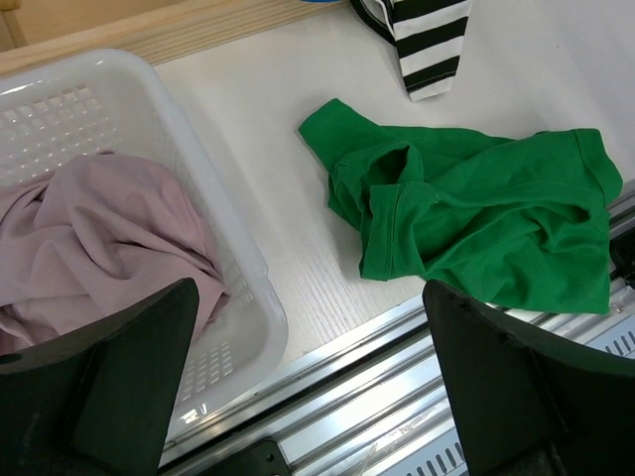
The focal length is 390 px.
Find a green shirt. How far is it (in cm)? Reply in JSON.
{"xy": [476, 228], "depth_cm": 36.0}
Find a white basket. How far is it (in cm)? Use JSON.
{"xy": [238, 288], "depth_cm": 28.9}
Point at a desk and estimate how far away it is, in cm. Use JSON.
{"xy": [298, 128], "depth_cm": 40.3}
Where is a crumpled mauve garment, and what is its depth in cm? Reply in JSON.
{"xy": [89, 248], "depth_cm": 24.7}
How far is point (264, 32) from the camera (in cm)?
41.8
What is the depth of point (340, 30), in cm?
43.3
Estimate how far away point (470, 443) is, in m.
0.108
